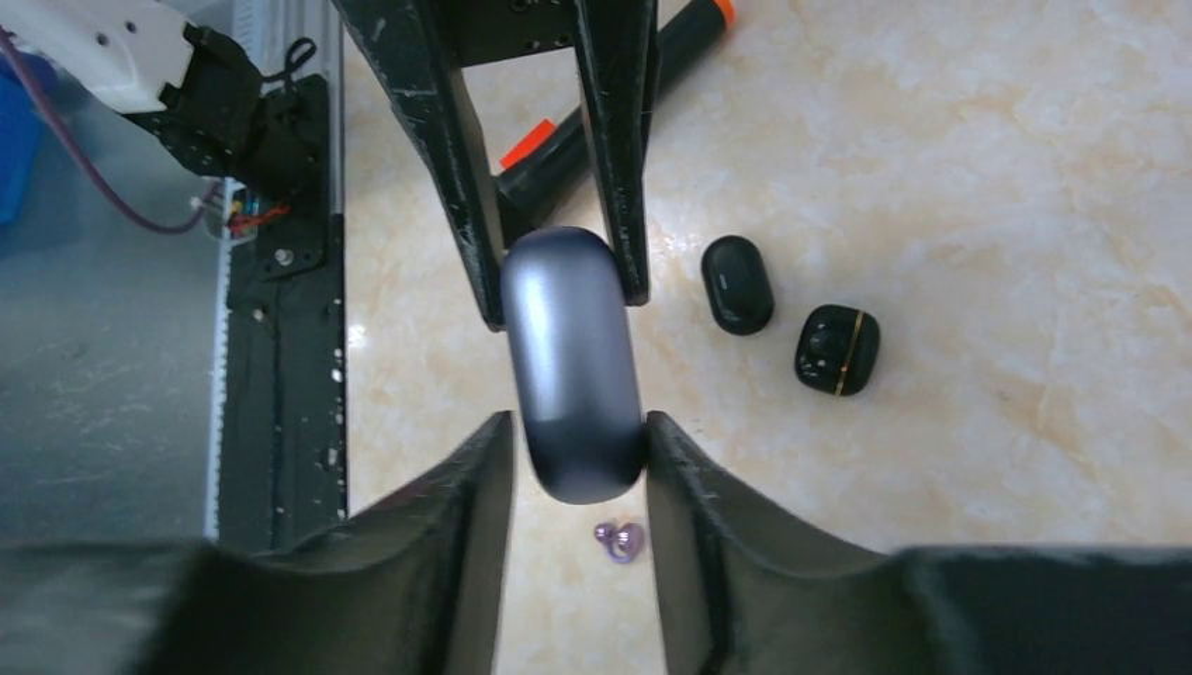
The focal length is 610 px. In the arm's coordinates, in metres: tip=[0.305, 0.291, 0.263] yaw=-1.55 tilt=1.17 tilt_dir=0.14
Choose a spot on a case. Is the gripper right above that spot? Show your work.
Case: pixel (569, 359)
Spot straight below the gripper: (580, 425)
Offset right in the image ≈ 0.007 m
Offset up in the image ≈ 0.008 m
Image right, in the arm's axes = (cos(yaw), sin(yaw)) = (cos(-1.55), sin(-1.55)) = (0.021, -1.000)
Image up, in the arm's axes = (-sin(yaw), cos(yaw)) = (1.000, 0.021)
Move = offset right × image right + offset up × image up = 0.007 × (0.021, -1.000) + 0.008 × (1.000, 0.021) = (0.008, -0.007) m
Target = tip + move = (0.305, 0.291) + (0.008, -0.007) = (0.313, 0.284) m
Length of the move = √(0.008² + (-0.007)²) = 0.011 m
Lined up (within 0.02 m)? 0.011 < 0.02, so yes
